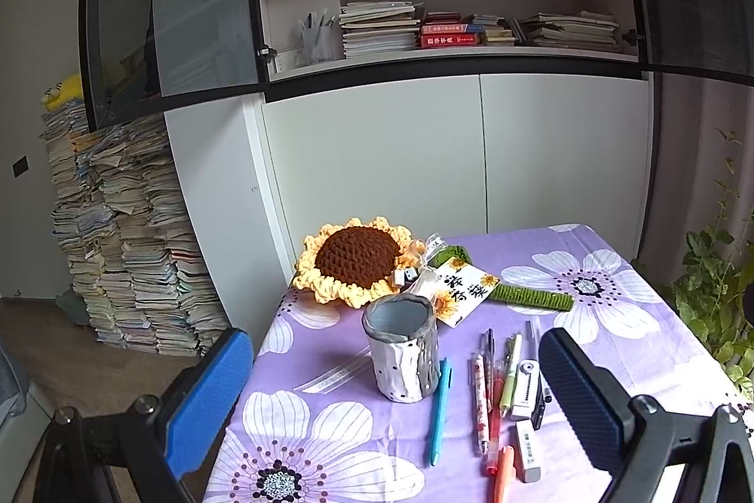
How far away from the viewer does the purple cloth at (325, 494) sit in inches? Number only. 9.2
Across, is the pen cup at (399, 325) bigger than 2 inches? Yes.
Estimate the distance that separates the blue pen at (446, 370) and the purple cloth at (325, 494). Use inches. Number only. 7.4
